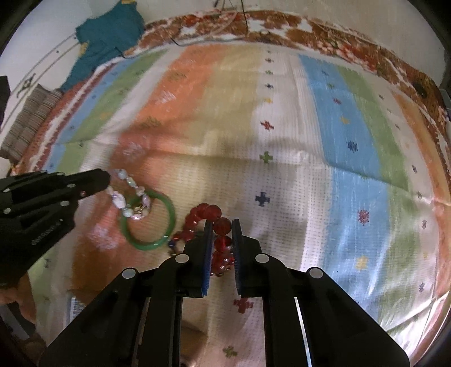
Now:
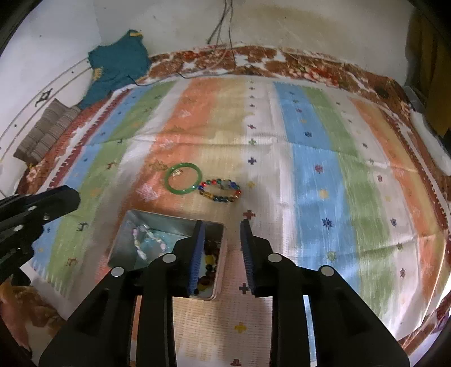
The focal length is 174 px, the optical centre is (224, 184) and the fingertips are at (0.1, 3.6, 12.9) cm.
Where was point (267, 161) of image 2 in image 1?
[288, 202]
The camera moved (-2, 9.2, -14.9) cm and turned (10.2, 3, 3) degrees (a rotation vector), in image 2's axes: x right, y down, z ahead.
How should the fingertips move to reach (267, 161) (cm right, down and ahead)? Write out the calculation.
In image 1: (288, 202)
Lens distortion: small
With the camera's turn undone = (288, 202) rotated by (-10.2, -3, -3) degrees = (281, 230)
Shift in y = 230 - 161 = 69 px
Pixels from centre = 230 - 184 = 46 px
Depth = (focal length * move down - pixels from centre * move ahead) / shift = (174 * 9.2 - 46 * (-14.9)) / 69 = (1600.8 - (-685.4)) / 69 = 2286.2 / 69 = 33.1 cm
Right of the camera ~ 8.3 cm
Down from the camera ~ -4.5 cm
Offset = (right, down, depth) - fingertips = (8.3, -4.5, 33.1) - (0.1, 3.6, 12.9) = (8.2, -8.1, 20.2) cm
Between the fingers? no
